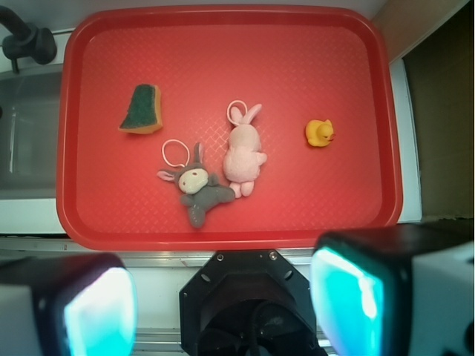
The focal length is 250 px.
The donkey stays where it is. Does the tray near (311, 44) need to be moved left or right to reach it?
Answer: left
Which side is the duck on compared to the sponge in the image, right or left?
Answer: right
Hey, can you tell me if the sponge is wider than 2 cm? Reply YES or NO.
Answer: YES
